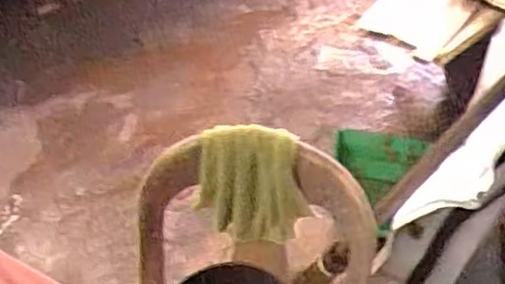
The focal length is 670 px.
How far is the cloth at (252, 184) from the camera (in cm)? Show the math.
Edges: (252, 124), (252, 242)
Actual size: about 18.4 cm
Size in pixels = 242 - 124 = 118 px
Depth = focal length * actual size / size in pixels = 670 * 18.4 / 118 = 104.5 cm
